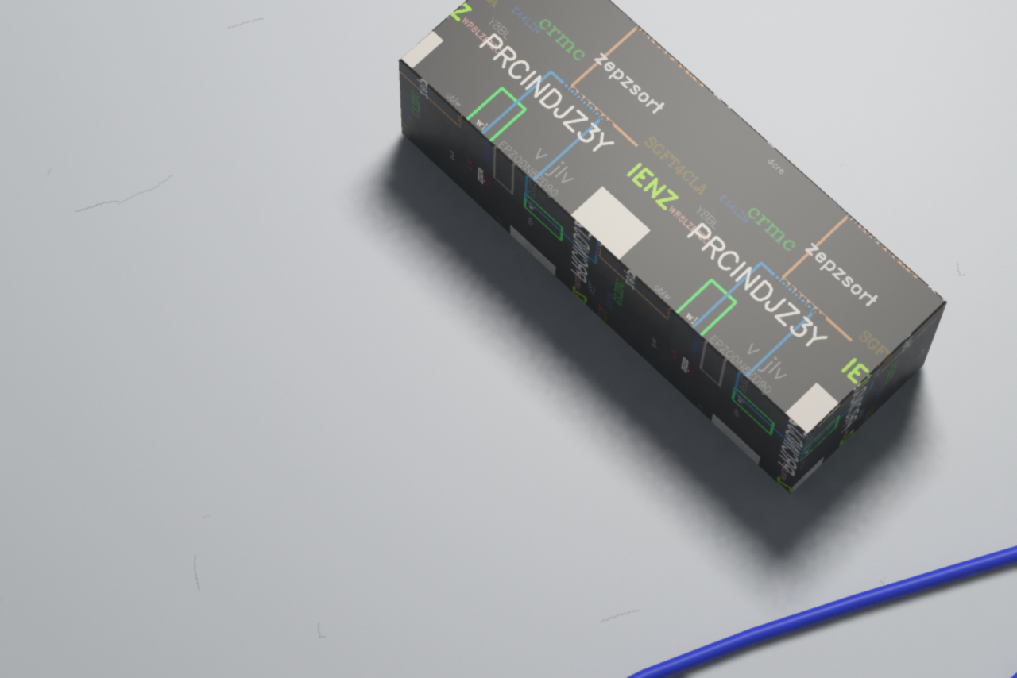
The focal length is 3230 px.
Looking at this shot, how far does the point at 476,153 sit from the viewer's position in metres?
1.183

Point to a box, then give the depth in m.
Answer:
[670,221], 1.153 m

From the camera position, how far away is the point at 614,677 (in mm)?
1159

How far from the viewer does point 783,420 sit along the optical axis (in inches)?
44.53

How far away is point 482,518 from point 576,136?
0.144m

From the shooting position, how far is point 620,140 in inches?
45.82

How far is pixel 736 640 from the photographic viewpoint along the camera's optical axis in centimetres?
115.9

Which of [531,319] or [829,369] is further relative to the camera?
[531,319]

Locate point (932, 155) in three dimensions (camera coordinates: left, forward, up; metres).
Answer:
(-0.162, 1.235, 0.070)

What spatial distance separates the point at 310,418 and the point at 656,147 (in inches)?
6.43

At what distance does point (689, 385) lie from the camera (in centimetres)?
118.4

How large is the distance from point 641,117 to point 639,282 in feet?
0.210

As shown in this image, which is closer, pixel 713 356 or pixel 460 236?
pixel 713 356

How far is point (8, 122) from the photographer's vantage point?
1.235 meters

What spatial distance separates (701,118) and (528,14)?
0.246 feet

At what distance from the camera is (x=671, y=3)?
125.7 cm

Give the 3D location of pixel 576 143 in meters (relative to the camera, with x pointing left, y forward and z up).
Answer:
(-0.024, 1.163, 0.071)
